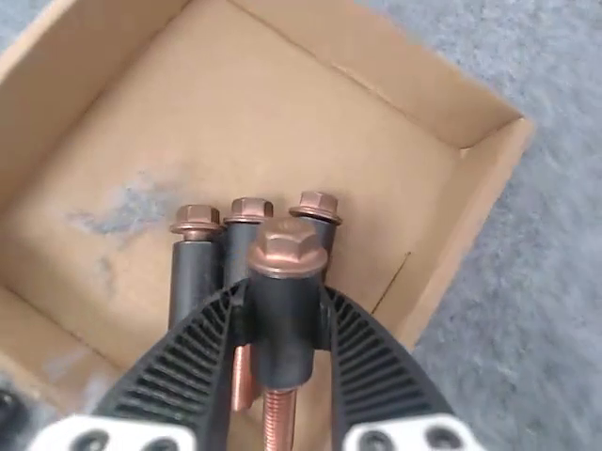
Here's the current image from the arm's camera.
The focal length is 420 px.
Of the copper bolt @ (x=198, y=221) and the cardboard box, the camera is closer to the copper bolt.
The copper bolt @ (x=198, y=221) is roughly 17 millimetres across.
